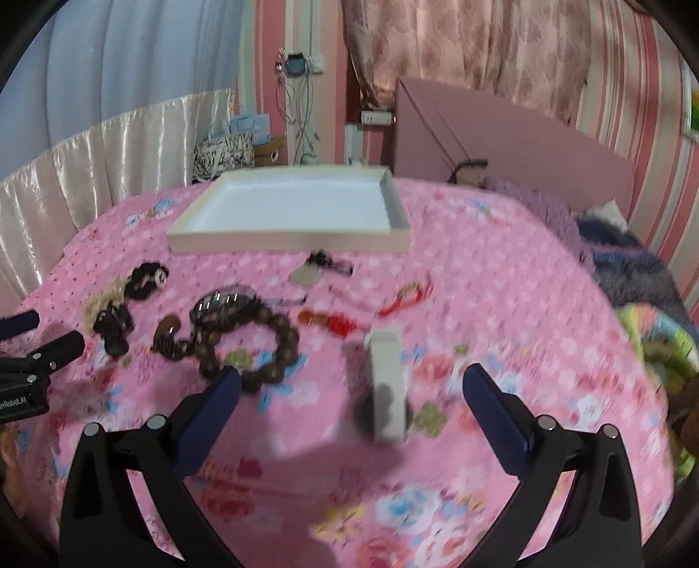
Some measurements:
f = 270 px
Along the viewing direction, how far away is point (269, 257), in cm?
Close to 32.4 cm.
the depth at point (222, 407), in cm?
The depth is 8.5 cm.
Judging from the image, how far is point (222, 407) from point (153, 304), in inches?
roughly 9.9 in
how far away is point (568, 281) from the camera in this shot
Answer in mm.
Roughly 303 mm from the viewpoint.
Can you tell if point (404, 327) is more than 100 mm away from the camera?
yes
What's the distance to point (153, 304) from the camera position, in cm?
Somewhere near 25.5 cm.
